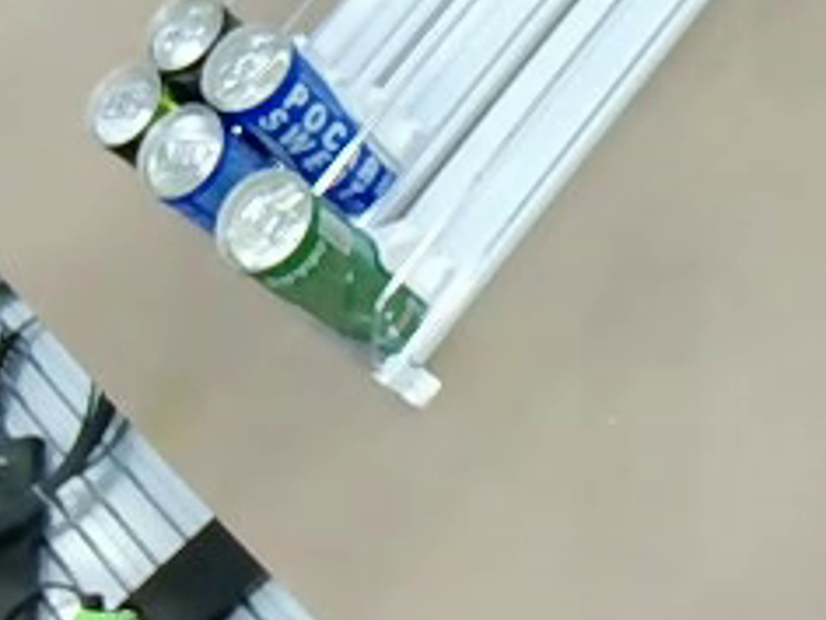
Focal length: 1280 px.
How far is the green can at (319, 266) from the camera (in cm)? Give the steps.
Physical size ≈ 4.7 cm
Edges: (292, 299), (356, 224)
Apparent size = √((356 − 292)² + (299 − 224)²) = 99 px
Depth = focal length × physical size ÷ apparent size = 1280 × 4.7 ÷ 99 = 60.8 cm
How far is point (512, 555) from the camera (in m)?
0.633
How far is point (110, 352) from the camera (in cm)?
78.0
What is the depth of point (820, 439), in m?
0.600
